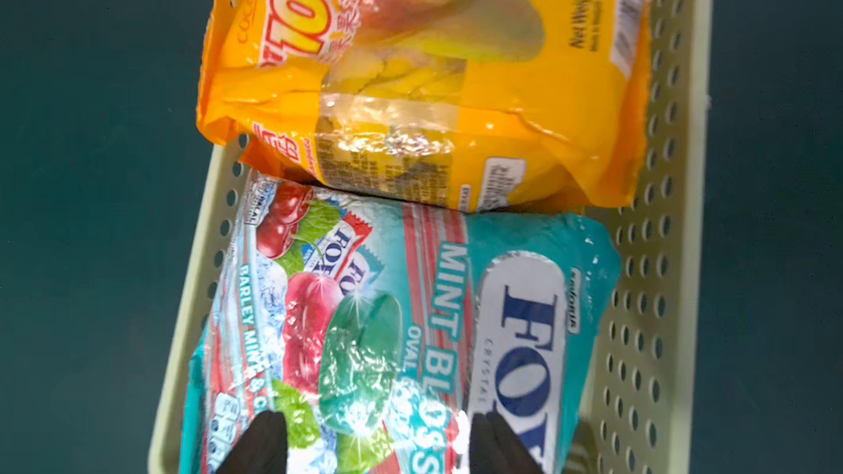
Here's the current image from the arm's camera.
The basket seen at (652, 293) is on the left or the right of the end effector? -> Right, that's it.
How far am I from the teal packet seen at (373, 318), measured at the fingertips? I need it in m. -> That's about 0.05 m.
How far forward must the end effector still travel before its fingertips come level with the basket? I need it in m. -> About 0.08 m along the axis.
